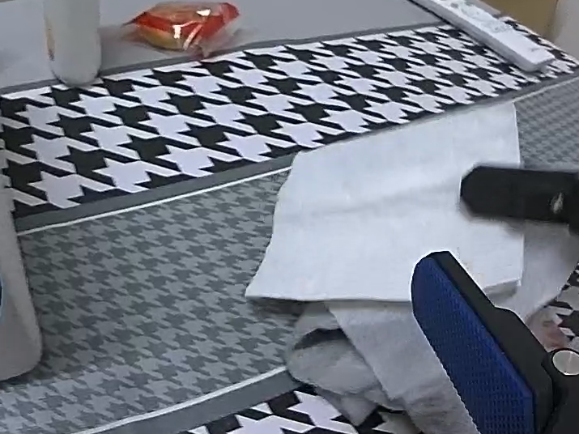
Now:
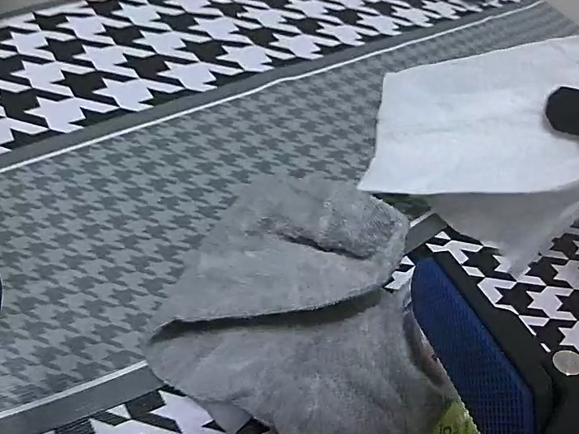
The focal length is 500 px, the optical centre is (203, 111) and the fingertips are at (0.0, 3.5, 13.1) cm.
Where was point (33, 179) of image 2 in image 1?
[172, 215]
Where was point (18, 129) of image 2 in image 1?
[153, 172]
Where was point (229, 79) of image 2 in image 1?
[334, 138]
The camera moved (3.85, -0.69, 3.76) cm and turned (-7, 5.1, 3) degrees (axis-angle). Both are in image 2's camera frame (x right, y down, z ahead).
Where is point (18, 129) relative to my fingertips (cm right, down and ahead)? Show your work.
Match in image 1: (153, 172)
Lens distortion: too large to triangulate
Estimated depth ≈ 22.7 cm
Right of the camera ≈ -8.9 cm
Down from the camera ≈ 0.9 cm
From the fingertips = (right, down, depth) − fingertips = (-8.9, 0.9, 22.7) − (0.0, 3.5, 13.1) = (-8.9, -2.6, 9.6) cm
If I closed now, would that point be between the fingertips? no
